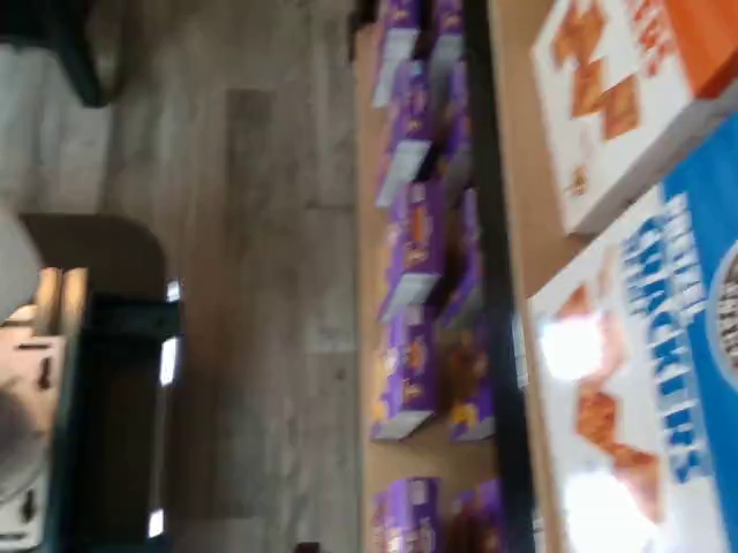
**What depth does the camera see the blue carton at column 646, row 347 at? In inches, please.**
11.0 in

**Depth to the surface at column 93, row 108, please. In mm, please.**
1237 mm

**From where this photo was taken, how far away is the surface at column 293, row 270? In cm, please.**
117.6 cm

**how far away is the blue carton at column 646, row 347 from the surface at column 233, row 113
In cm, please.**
112.3 cm

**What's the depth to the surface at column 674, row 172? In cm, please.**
27.0 cm

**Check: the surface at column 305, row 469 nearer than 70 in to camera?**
yep

